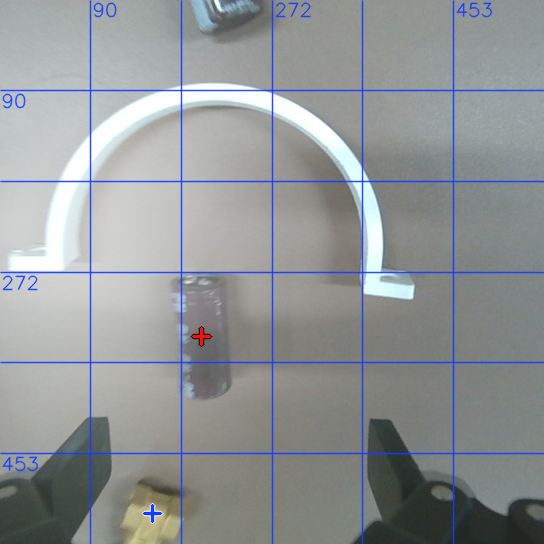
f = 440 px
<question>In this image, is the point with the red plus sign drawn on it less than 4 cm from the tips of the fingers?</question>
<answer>no</answer>
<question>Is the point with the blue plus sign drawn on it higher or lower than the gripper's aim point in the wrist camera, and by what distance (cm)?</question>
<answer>down by 8.7 cm</answer>
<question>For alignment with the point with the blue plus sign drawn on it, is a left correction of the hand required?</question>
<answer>yes</answer>
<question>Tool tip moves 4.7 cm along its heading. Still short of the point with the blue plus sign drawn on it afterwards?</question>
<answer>yes</answer>
